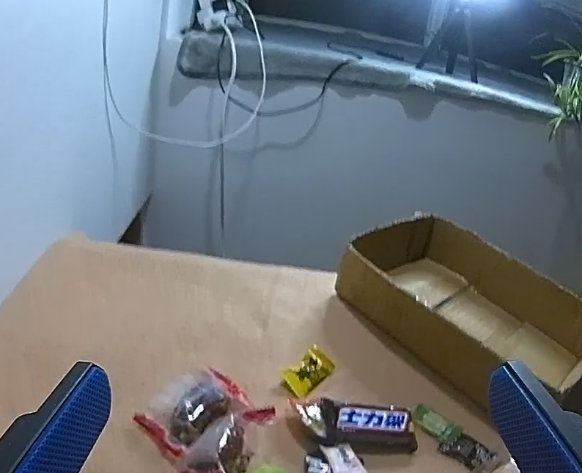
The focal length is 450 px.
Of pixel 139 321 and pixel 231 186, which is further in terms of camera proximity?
pixel 231 186

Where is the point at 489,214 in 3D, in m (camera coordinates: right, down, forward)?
(0.423, -0.047, 0.898)

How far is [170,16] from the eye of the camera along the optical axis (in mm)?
743

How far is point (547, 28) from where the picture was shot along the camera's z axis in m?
1.362

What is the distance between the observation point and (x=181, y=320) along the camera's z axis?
1.322 ft

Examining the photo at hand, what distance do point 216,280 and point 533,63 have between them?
60.99 inches

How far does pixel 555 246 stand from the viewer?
3.063 feet

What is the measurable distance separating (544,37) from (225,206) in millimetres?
1362

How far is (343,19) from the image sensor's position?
143.1cm

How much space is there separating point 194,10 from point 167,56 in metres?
0.219

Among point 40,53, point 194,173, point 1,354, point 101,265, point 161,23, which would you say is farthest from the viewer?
point 194,173

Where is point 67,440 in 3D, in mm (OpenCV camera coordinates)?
(-50, 45, 84)

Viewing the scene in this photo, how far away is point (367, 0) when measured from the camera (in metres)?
1.391

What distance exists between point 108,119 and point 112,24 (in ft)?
0.458

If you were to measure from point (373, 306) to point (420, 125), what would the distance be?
19.96 inches

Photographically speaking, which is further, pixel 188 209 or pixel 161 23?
pixel 188 209

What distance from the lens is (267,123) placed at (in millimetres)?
826

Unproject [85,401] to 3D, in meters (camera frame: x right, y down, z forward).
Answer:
(-0.049, 0.039, 0.094)

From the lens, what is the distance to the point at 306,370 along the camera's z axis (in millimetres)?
361

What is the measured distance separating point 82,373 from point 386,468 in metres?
0.267

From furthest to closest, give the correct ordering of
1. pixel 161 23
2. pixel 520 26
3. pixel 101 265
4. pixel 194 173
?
pixel 520 26
pixel 194 173
pixel 161 23
pixel 101 265

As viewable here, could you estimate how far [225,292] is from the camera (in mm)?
449

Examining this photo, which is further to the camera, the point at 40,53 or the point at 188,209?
the point at 188,209
